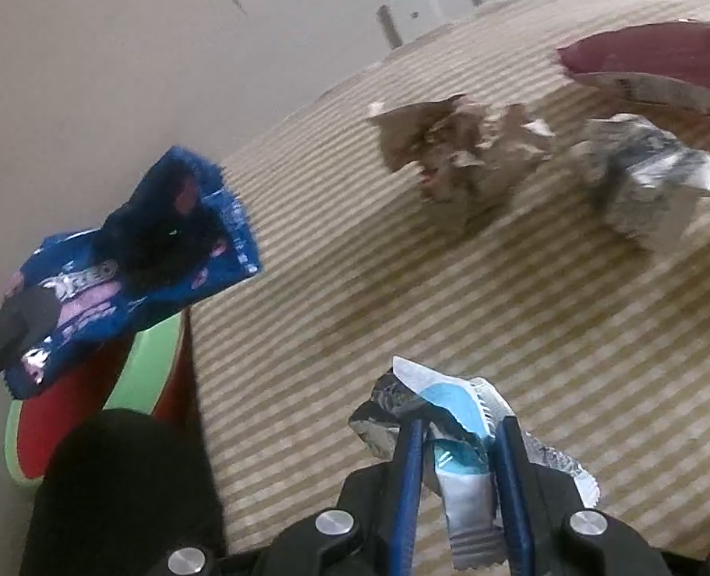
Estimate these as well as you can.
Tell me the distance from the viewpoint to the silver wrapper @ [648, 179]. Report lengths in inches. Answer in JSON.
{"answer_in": 6.8}
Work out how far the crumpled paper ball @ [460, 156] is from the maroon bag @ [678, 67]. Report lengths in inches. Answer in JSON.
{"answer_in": 5.5}
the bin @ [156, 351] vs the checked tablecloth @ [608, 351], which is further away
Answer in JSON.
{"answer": "bin"}
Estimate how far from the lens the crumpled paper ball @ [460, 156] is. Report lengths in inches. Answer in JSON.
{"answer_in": 8.3}
